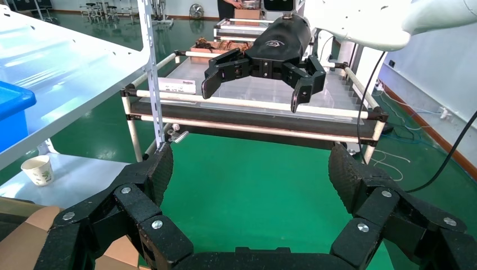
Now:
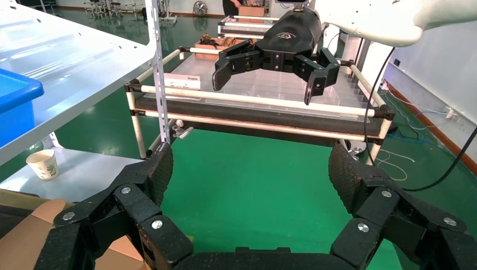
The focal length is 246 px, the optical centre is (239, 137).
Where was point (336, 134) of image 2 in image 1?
[330, 137]
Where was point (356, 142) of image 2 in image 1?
[350, 144]
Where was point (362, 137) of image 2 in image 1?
[356, 139]
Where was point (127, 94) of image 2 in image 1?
[123, 98]
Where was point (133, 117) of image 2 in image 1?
[129, 121]
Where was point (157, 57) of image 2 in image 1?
[151, 62]
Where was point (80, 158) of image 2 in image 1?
[76, 164]
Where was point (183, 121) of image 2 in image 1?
[179, 125]
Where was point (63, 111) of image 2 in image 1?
[58, 118]
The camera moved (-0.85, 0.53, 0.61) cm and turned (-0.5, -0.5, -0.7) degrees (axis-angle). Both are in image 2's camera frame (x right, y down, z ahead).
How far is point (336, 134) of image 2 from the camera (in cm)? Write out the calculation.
Match in image 1: (330, 137)
Lens distortion: small
With the camera's turn undone = (330, 137) rotated by (0.5, 0.5, 0.7) degrees = (332, 136)
Disparity in x = 332 − 336 = -4 px, too small to triangulate
Estimated depth ≈ 101.9 cm
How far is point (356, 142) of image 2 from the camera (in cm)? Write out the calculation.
Match in image 1: (350, 144)
Lens distortion: small
With the camera's turn undone = (350, 144) rotated by (0.5, 0.5, 0.7) degrees = (352, 143)
Disparity in x = 352 − 356 = -4 px, too small to triangulate
Estimated depth ≈ 108.6 cm
